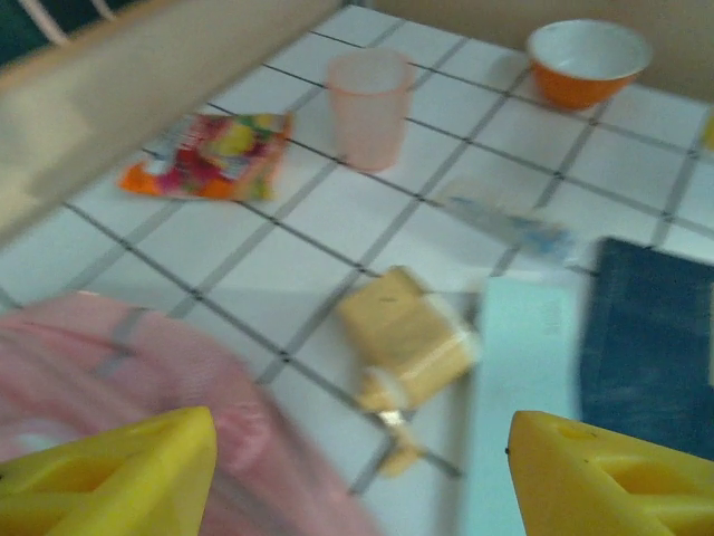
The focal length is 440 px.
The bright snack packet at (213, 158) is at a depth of 425 millimetres.
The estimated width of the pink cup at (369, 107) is 70 millimetres.
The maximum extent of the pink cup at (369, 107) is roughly 114 millimetres.
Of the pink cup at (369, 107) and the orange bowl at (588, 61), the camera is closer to the pink cup.
